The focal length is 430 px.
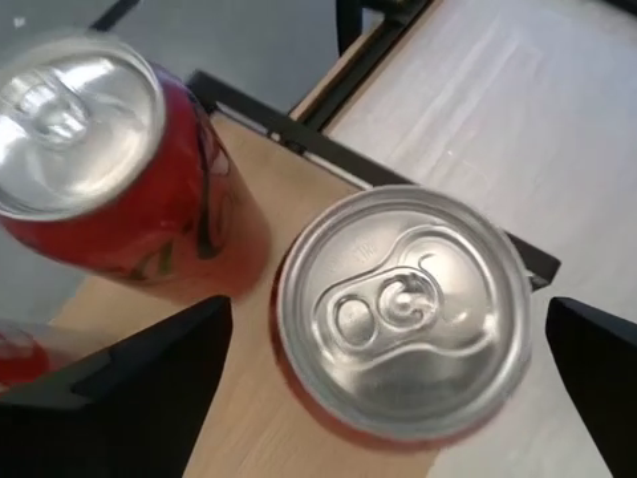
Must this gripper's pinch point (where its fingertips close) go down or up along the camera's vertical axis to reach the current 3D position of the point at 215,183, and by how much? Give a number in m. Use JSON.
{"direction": "up", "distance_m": 0.037}

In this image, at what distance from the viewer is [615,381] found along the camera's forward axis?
0.08 meters

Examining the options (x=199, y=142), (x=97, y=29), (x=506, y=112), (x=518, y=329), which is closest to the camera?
(x=518, y=329)

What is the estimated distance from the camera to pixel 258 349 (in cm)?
20.6

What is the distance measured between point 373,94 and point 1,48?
1750 mm

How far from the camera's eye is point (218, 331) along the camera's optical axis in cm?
9.9

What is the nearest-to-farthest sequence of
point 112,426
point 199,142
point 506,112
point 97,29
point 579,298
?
1. point 112,426
2. point 199,142
3. point 579,298
4. point 506,112
5. point 97,29

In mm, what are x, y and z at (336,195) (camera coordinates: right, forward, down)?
(10, 225, -22)

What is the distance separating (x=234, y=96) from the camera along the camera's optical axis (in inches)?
9.46

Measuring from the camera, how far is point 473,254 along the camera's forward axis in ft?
0.29

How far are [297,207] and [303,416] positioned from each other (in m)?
0.10

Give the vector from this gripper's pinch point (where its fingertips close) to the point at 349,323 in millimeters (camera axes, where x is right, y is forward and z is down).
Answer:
(-8, -24, -3)

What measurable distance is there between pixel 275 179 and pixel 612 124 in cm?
34.0

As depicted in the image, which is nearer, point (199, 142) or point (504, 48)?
point (199, 142)

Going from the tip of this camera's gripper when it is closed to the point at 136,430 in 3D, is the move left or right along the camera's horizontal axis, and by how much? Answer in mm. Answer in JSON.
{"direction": "left", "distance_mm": 43}

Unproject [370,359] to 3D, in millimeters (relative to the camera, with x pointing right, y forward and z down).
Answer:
(10, 84, 24)

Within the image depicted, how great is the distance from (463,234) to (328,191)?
0.14 metres

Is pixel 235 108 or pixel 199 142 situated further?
pixel 235 108

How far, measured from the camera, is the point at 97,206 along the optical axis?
4.09 inches

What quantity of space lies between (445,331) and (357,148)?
12.95 inches

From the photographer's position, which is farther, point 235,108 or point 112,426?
point 235,108

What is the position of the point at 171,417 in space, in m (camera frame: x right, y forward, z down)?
(-0.027, 0.079, 0.033)

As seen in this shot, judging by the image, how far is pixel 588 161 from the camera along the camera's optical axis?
0.38 metres

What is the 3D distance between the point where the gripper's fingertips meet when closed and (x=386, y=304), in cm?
2.4

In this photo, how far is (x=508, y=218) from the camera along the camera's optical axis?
367mm

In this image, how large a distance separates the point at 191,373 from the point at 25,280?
4.840ft

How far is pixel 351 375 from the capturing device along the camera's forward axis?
8.3 centimetres
